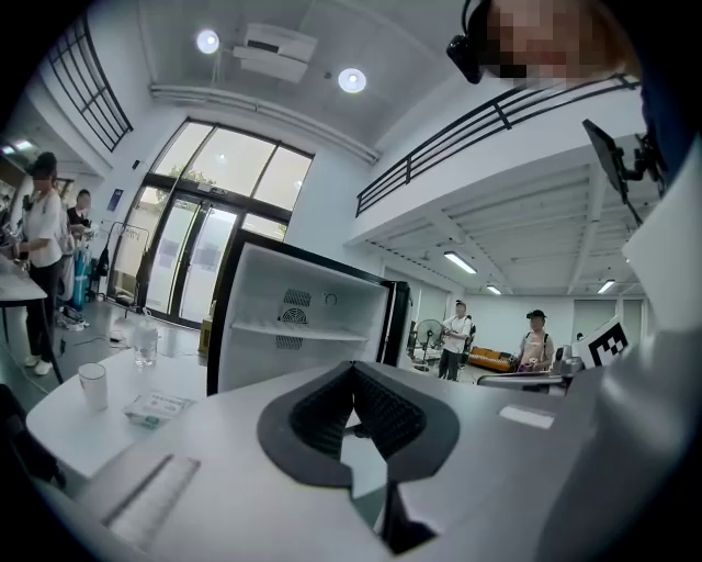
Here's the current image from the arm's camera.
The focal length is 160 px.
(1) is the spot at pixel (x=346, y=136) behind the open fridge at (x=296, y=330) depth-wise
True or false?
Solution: True
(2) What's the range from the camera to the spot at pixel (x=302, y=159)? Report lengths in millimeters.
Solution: 3401 mm
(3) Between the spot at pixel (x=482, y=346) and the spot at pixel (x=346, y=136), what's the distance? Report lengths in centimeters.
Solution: 709.5 cm
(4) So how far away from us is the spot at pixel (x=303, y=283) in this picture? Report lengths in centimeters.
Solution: 52.8 cm
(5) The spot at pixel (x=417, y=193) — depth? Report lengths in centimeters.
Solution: 187.8 cm
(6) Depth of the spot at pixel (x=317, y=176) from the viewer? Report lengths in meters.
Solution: 3.268 m
